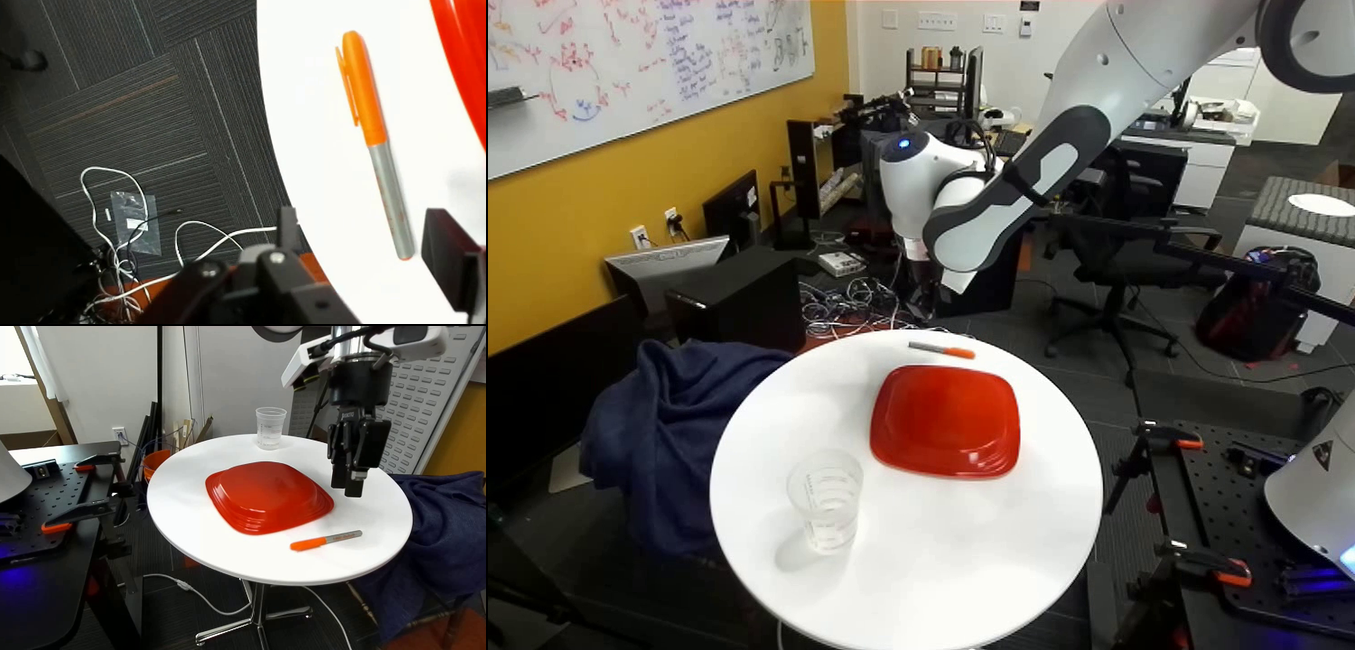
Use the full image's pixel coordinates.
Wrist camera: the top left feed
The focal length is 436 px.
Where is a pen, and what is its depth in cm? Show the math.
Location: (377, 140)
Edge pixels: (346, 32), (405, 259)
Apparent size = sqrt((405 - 346)^2 + (259 - 32)^2) = 235 px
Real size: about 14.4 cm
Depth = focal length * real size / apparent size = 436 * 14.4 / 235 = 26.7 cm
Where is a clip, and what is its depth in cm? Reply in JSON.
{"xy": [347, 87], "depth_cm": 25.6}
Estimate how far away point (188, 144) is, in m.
1.16
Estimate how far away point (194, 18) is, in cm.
103.7
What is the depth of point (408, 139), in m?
0.26
